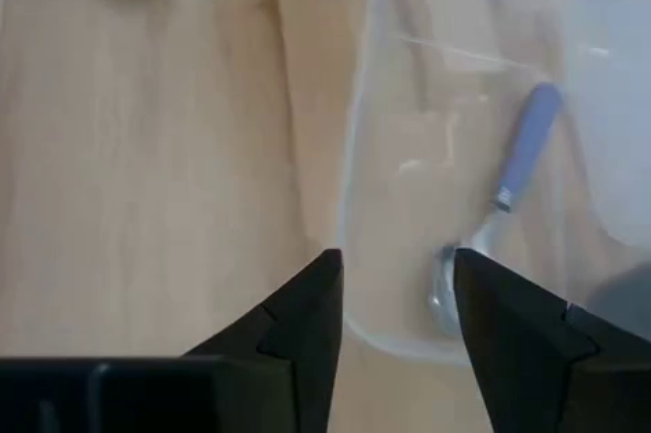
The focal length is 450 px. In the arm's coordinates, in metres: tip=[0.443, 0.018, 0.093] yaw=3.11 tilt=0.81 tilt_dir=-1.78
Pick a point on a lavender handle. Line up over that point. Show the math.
Lavender handle: pixel (504, 200)
Where the gripper would land: (345, 322)
Error right in the image ≈ 0.084 m
Error up in the image ≈ 0.066 m
Image right, in the arm's axes = (cos(yaw), sin(yaw)) = (cos(3.11), sin(3.11)) = (-1.000, 0.032)
Image up, in the arm's axes = (-sin(yaw), cos(yaw)) = (-0.032, -1.000)
Move = error right × image right + error up × image up = 0.084 × (-1.000, 0.032) + 0.066 × (-0.032, -1.000) = (-0.086, -0.063) m
Goal = tip + move = (0.443, 0.018) + (-0.086, -0.063) = (0.357, -0.045) m
Length of the move = √((-0.086)² + (-0.063)²) = 0.107 m
Lined up already (within 0.02 m)? 0.107 ≥ 0.02, so no
